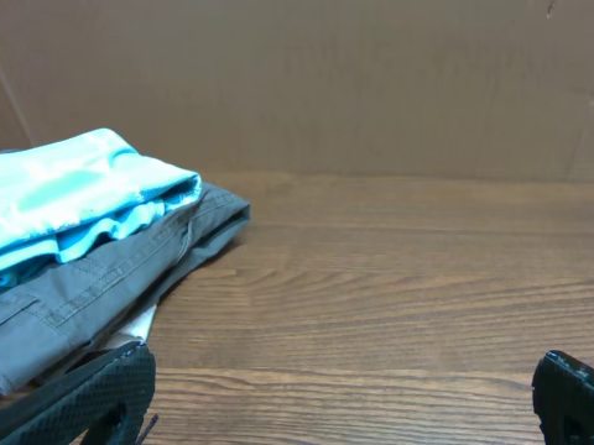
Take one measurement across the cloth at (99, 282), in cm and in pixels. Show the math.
True span ≈ 5.5 cm
Edge pixels: (85, 257), (121, 322)
Apparent span = √((121 - 85)² + (322 - 257)²) = 74 px
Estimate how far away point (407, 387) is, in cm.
29.0
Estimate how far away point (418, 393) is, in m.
0.286
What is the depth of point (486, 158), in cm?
60.7
